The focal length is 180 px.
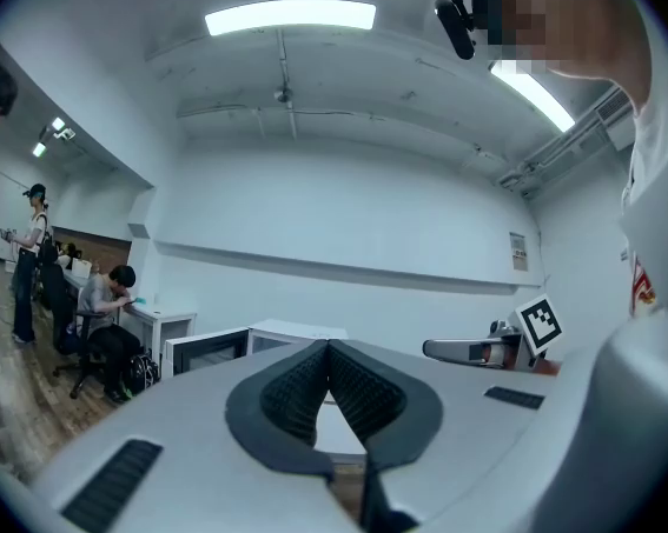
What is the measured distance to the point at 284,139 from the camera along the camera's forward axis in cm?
186.5

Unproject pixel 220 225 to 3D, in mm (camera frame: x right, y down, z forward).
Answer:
(-1212, -433, 1668)

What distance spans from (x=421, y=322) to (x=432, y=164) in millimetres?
1965

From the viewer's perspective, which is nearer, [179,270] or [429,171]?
[179,270]

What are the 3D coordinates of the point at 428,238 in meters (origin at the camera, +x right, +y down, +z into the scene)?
(1.014, -0.294, 1.779)

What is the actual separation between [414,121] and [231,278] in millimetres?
2634

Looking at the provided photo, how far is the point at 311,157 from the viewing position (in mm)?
1846

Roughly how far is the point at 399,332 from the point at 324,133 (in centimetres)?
244.8

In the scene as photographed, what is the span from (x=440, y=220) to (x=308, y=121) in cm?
191.2

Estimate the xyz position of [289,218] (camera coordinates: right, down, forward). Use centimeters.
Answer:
(-45.4, -49.0, 172.5)

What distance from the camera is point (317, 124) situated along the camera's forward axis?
1716 millimetres

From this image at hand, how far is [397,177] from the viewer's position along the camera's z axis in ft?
6.140

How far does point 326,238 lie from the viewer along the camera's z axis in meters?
1.715

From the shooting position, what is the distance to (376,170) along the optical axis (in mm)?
1868

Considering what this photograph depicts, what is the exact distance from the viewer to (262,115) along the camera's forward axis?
5.146 ft

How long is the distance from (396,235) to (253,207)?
5.005 feet

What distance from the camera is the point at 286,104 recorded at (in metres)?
1.396

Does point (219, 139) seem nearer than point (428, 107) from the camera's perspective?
No

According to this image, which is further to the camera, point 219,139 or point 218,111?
point 219,139

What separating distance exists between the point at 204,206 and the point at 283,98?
1.436 meters

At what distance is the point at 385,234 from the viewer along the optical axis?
1.754 metres
